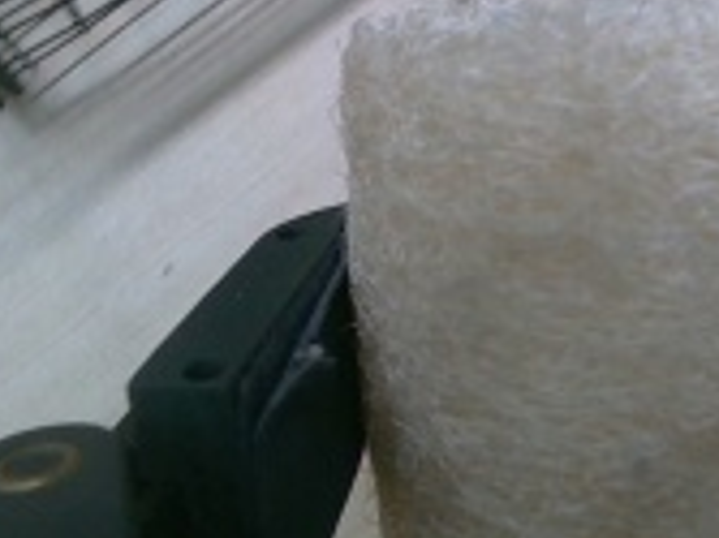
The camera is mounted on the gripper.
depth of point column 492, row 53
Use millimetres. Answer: 70
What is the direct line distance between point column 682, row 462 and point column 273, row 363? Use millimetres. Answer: 33
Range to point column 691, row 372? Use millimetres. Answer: 69
